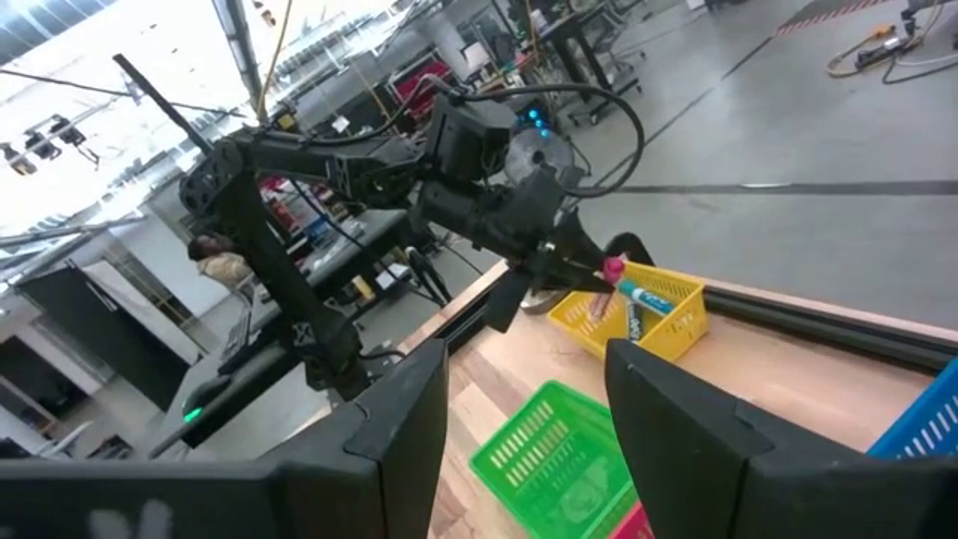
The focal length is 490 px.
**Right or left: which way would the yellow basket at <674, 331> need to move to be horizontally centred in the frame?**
left

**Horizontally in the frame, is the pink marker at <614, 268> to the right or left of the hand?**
right

